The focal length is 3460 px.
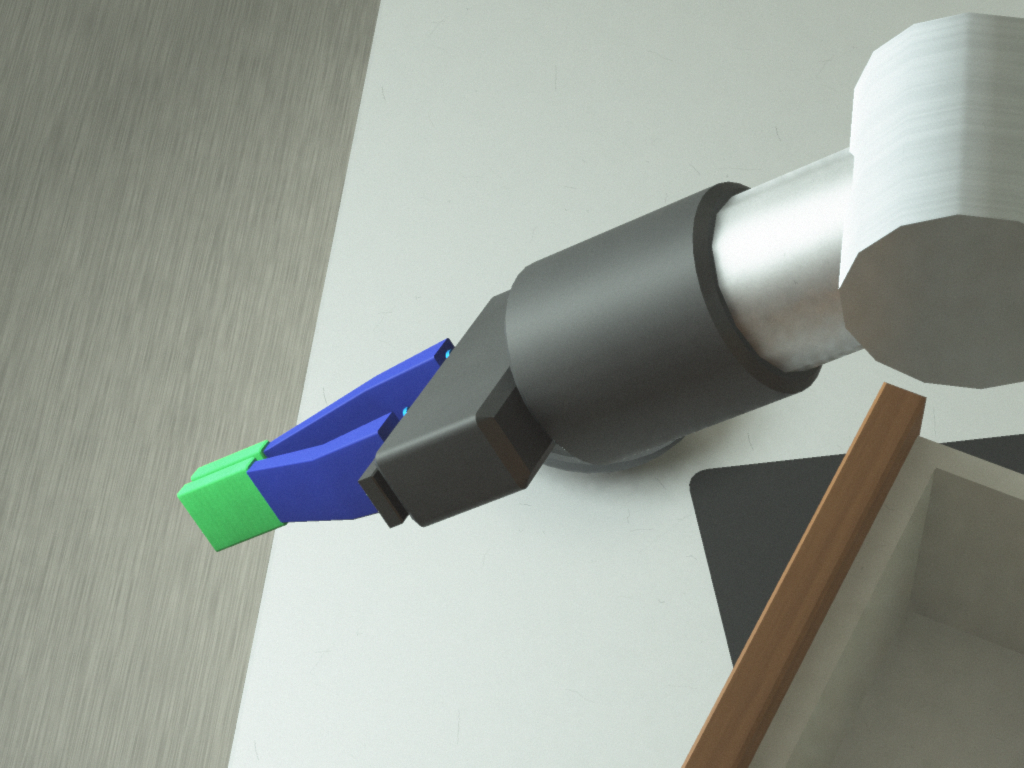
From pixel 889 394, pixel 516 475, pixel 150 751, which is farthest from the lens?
pixel 150 751

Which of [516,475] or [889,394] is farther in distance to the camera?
[516,475]

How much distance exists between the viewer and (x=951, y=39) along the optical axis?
0.946 m

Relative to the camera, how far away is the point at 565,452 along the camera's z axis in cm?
148.8

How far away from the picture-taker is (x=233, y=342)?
2.574 metres

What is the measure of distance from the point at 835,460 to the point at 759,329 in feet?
1.748

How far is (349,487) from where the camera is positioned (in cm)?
105.6

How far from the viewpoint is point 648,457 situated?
1461 millimetres

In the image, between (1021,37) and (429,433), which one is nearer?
(1021,37)

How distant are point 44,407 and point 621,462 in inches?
44.93

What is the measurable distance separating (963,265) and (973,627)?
103mm

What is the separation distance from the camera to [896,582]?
0.914 metres

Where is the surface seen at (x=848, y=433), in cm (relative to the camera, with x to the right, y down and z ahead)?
(14.6, 2.2, 150.5)

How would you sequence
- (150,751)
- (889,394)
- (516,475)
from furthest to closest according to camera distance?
1. (150,751)
2. (516,475)
3. (889,394)

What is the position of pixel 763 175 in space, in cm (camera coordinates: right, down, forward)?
(11.6, -9.7, 160.2)

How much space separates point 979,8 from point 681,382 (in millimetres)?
740

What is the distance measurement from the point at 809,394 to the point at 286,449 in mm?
466

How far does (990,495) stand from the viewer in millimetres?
904

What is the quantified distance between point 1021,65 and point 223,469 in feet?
1.001

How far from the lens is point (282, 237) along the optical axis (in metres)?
2.643

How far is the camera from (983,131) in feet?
3.022

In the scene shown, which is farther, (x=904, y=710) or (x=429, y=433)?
(x=429, y=433)

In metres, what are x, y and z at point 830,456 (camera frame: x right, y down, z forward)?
(0.138, 0.031, 1.496)
